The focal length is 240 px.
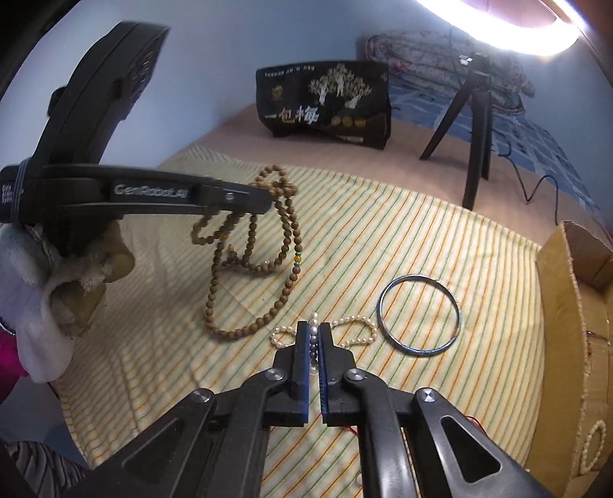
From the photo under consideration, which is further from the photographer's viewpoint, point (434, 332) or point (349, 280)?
point (349, 280)

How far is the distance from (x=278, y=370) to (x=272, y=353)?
0.09 metres

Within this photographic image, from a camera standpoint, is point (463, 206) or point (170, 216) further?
point (170, 216)

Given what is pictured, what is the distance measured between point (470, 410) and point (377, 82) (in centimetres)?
40.2

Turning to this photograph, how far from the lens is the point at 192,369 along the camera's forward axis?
161 millimetres

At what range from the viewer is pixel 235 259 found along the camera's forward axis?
0.22 m

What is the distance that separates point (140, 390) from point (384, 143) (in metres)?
0.45

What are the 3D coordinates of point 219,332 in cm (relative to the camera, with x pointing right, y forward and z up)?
(-7.1, 17.5, -5.3)

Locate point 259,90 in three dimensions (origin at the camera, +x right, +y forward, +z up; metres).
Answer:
(-0.088, 0.336, 0.321)

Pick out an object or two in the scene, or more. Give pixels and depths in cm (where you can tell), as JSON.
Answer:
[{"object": "bag", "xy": [326, 103], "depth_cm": 30.8}, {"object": "pearl necklace", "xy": [354, 329]}, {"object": "box", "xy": [566, 306]}, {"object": "cloth", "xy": [383, 238], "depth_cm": 21.8}, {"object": "bangle", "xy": [419, 312]}]

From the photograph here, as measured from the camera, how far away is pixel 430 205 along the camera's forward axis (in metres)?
0.24

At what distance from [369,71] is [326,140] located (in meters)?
0.15

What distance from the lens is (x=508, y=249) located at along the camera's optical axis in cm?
18.9

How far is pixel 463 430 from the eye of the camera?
0.151 feet

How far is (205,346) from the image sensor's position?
0.17 metres

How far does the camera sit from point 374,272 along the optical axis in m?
0.20

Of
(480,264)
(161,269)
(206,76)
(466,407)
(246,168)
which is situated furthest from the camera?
(206,76)

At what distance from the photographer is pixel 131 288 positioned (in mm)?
219
